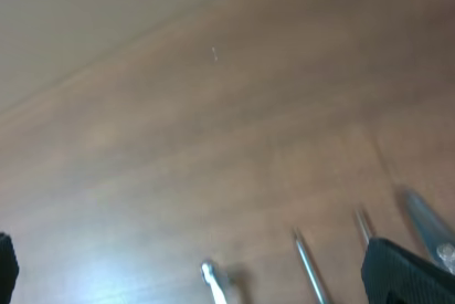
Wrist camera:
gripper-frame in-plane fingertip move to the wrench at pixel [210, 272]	right 2 centimeters, down 18 centimeters
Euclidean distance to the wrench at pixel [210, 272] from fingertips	24 centimeters
